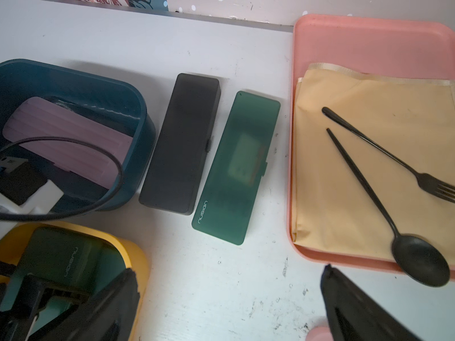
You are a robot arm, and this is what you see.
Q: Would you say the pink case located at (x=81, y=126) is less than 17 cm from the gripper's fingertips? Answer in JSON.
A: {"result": false}
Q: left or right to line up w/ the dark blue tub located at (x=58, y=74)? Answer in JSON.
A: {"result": "left"}
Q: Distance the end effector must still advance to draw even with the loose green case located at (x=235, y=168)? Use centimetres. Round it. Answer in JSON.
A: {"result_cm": 17}
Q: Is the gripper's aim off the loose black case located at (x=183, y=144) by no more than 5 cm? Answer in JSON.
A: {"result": false}
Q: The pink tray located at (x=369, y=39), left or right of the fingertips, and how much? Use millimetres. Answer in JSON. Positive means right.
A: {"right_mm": 244}
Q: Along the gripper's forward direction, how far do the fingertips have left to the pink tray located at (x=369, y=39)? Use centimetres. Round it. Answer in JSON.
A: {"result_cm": 33}
